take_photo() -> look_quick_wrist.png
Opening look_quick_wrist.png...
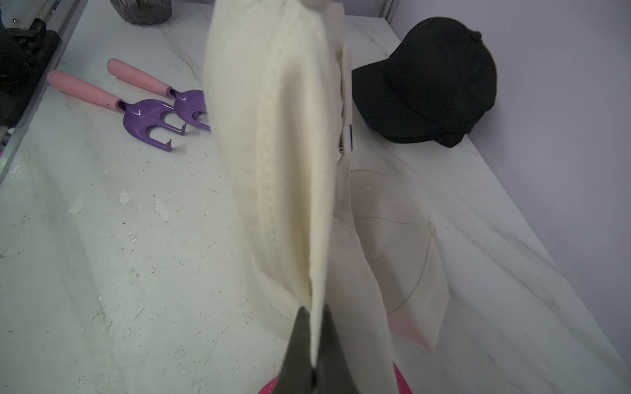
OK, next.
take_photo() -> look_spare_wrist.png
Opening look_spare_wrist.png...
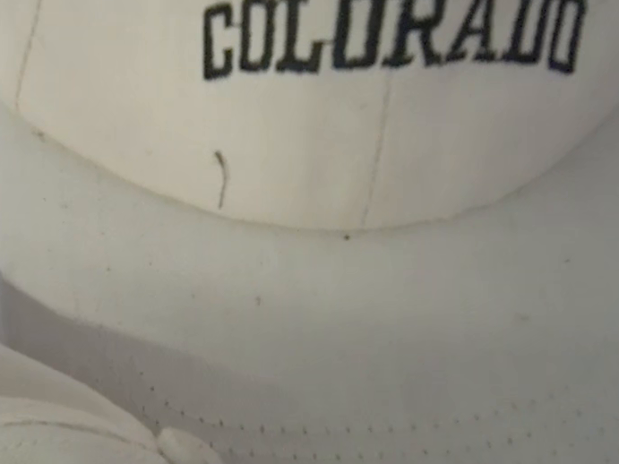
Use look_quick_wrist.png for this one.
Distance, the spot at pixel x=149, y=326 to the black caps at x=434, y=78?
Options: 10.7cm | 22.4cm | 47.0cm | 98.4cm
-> 47.0cm
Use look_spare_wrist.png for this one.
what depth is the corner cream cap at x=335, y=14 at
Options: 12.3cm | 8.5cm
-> 12.3cm
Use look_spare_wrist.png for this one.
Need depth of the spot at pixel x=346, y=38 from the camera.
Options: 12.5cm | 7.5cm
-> 12.5cm
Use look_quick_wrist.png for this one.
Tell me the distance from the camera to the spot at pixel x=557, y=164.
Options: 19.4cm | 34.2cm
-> 34.2cm
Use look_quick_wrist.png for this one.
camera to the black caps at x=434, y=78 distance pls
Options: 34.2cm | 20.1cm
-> 34.2cm
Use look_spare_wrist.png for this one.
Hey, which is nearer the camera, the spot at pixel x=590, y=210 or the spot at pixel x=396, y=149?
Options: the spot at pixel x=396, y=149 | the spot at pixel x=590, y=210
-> the spot at pixel x=396, y=149
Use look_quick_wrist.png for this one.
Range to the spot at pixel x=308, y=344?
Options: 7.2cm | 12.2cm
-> 7.2cm
